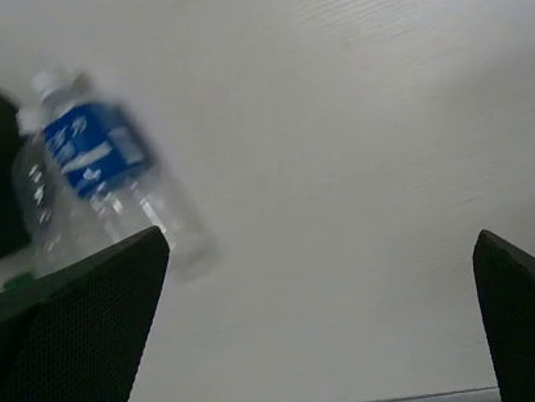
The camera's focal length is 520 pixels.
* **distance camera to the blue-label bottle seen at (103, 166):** 17.0 inches
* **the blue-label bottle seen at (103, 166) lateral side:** left
